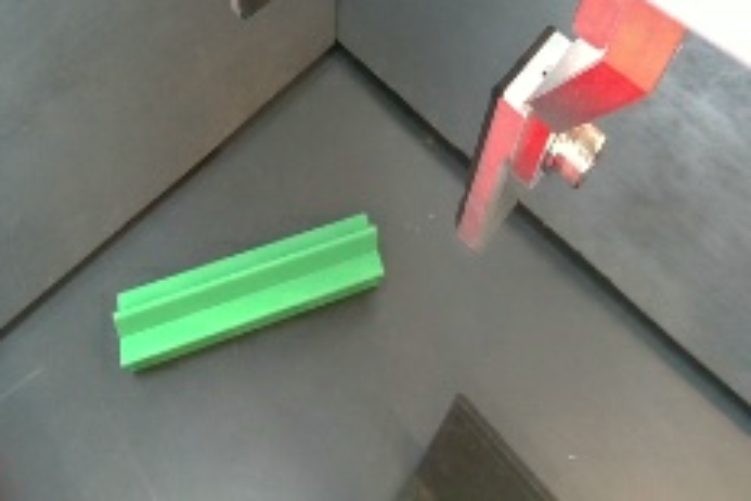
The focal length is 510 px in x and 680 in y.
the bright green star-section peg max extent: 0.15 m.
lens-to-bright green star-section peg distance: 0.29 m.
